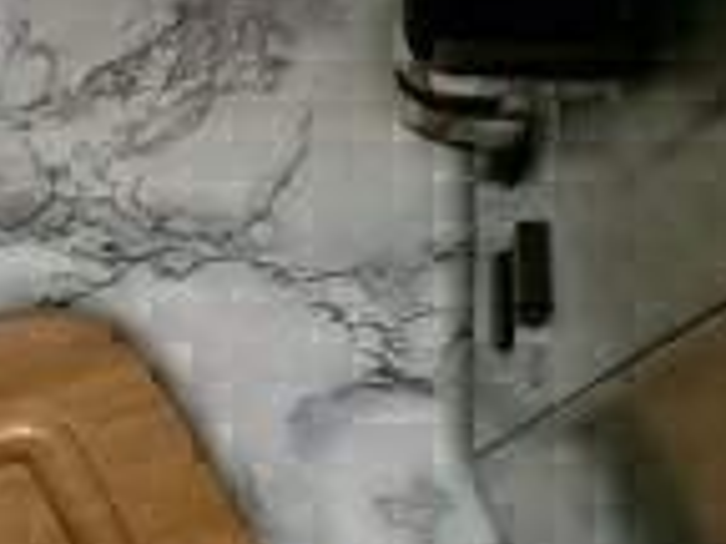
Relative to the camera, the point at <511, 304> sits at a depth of 24 cm.
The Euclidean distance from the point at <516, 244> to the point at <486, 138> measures 2 cm.
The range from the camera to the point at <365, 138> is 30 cm.
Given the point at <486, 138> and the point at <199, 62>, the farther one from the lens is the point at <199, 62>.
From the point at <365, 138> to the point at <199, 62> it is 4 cm.
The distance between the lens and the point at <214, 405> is 28 cm.
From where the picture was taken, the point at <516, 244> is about 23 cm away.
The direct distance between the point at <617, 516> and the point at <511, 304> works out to 4 cm.
